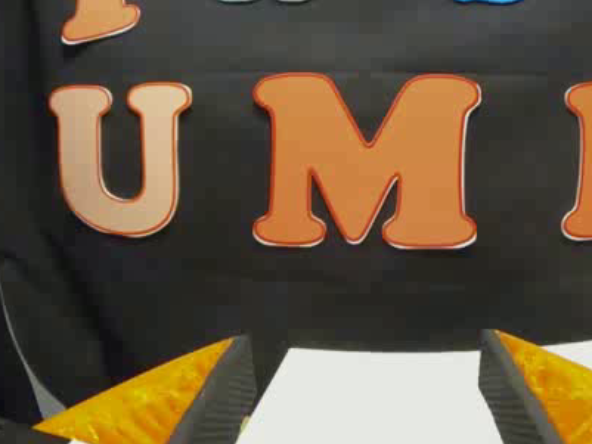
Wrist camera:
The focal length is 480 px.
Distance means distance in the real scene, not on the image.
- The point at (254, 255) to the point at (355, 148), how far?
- They're about 10.4 in apart.
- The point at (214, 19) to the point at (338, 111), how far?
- They're about 11.2 in apart.
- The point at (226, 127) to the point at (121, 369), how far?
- They're about 25.2 in apart.
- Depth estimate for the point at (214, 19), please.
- The camera is 28.6 in from the point at (214, 19).
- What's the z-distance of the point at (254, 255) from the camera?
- It's about 31.1 in away.
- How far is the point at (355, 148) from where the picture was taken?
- 28.4 in or so.
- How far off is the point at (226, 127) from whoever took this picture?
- About 29.7 in from the camera.
